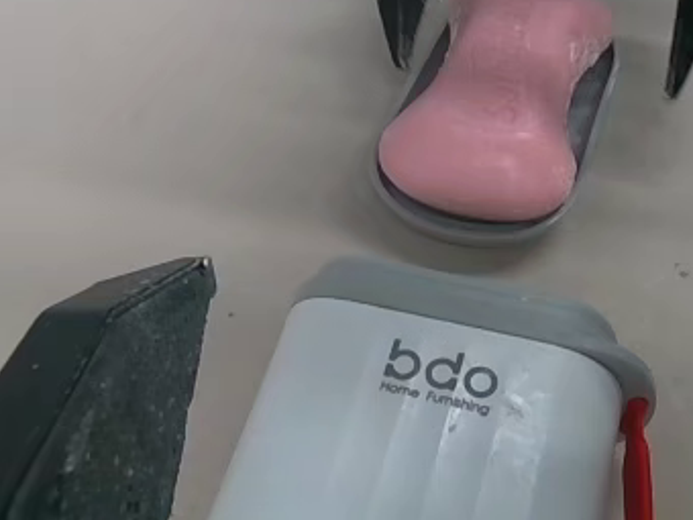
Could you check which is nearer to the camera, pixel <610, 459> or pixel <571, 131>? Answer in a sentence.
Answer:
Of pixel <571, 131> and pixel <610, 459>, the one nearer the lens is pixel <610, 459>.
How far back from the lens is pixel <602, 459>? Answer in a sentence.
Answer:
From the viewpoint of this photo, pixel <602, 459> is 13.0 centimetres away.
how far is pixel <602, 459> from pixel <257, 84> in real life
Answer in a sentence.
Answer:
The segment joining pixel <257, 84> and pixel <602, 459> has a length of 15.2 centimetres.
